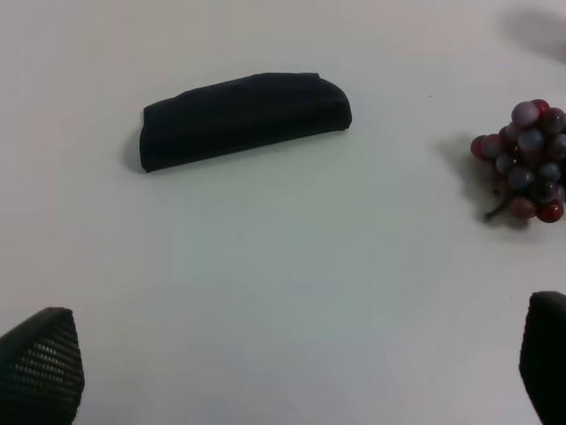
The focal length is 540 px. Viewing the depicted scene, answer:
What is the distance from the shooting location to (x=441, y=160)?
17.39 inches

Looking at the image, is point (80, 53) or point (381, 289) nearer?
point (381, 289)

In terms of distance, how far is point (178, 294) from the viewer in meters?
0.377

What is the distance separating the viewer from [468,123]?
462 millimetres

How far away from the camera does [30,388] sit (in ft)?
0.323

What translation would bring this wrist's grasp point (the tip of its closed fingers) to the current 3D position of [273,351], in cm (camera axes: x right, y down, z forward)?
(-1.2, 6.3, 23.6)

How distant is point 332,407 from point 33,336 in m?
0.267

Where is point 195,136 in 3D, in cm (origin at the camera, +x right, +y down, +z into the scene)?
(-7.0, -6.0, 42.0)

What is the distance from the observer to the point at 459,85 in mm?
486

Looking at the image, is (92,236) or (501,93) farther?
(501,93)

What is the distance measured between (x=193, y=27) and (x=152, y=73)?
0.228 feet

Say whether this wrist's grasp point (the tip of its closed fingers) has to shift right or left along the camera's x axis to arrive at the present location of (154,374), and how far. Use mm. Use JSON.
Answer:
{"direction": "left", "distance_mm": 88}

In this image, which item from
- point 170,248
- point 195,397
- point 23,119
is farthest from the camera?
point 23,119

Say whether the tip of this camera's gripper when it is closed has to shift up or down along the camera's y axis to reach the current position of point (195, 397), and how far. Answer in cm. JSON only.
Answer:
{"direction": "down", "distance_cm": 8.7}

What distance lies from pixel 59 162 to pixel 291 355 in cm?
24.4

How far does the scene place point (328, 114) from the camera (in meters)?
0.437

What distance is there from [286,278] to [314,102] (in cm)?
14.6

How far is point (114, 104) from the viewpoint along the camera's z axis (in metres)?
0.472

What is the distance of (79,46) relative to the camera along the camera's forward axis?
0.511 m

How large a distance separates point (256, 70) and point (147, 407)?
30.4cm

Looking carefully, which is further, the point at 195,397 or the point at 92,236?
the point at 92,236

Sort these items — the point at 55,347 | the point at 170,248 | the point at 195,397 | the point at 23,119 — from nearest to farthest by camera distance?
the point at 55,347
the point at 195,397
the point at 170,248
the point at 23,119

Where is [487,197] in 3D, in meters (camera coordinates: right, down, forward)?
(0.157, -0.013, 0.423)

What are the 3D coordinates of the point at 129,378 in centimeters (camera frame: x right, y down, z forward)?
(-9.9, 10.5, 34.6)

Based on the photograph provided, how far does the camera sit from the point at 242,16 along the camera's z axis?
53.7 cm

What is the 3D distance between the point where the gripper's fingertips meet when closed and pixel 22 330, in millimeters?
56

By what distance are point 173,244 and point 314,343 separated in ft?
0.414
